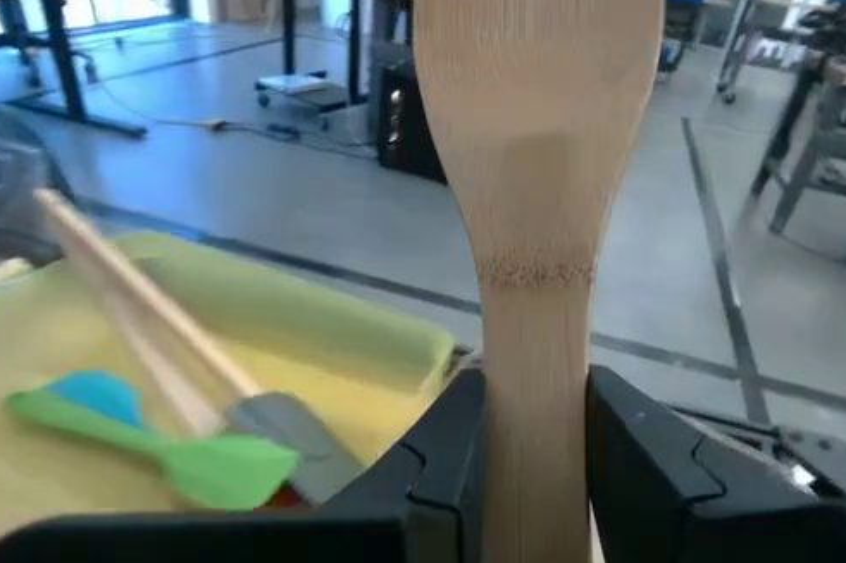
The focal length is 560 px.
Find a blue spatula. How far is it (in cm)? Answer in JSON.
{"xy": [92, 395], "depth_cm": 34.1}
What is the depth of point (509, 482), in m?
0.091
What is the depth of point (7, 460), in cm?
30.4
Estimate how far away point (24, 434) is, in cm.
31.7
